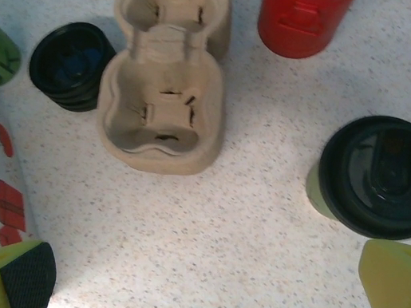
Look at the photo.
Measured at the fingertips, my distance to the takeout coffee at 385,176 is 16.8 cm.
